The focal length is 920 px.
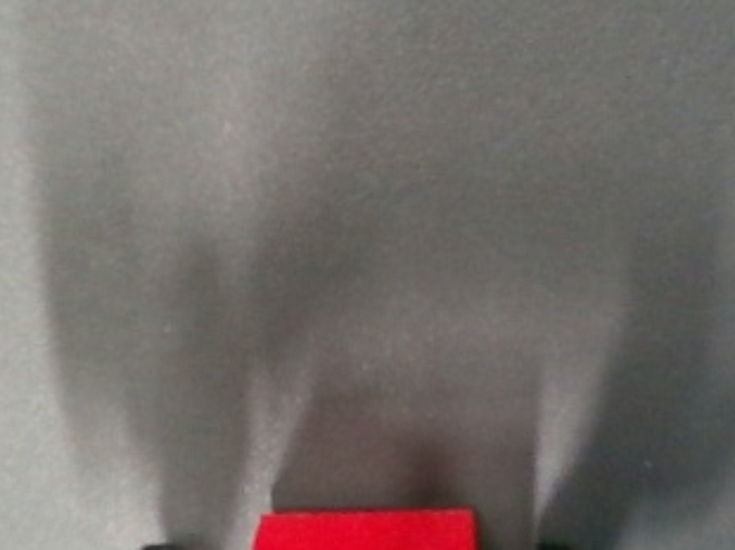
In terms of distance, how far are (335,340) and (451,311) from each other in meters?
0.018

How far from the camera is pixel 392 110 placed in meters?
0.125

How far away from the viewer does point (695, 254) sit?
129 mm

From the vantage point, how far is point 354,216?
13.1cm

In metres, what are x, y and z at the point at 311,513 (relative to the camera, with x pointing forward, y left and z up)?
(0.147, 0.009, -0.038)

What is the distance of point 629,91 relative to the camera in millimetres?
122

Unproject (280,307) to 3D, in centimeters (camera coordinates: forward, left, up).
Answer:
(13.6, 1.3, -0.5)

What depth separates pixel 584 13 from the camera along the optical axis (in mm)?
119

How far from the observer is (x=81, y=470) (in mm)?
148

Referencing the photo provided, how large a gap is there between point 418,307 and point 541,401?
0.079ft

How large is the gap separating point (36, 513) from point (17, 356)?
0.028 m

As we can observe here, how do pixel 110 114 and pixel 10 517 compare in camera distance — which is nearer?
pixel 110 114

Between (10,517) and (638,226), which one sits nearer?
(638,226)

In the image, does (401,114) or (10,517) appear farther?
(10,517)

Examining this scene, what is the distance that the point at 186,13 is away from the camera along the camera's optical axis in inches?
4.85

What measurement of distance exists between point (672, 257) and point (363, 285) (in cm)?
4.4

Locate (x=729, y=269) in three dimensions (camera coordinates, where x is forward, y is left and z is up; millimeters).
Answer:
(129, -52, 1)

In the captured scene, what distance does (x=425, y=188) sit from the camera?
0.129 meters

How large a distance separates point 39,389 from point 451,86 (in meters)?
0.078

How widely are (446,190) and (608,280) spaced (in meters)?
0.027

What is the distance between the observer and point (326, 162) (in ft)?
0.421
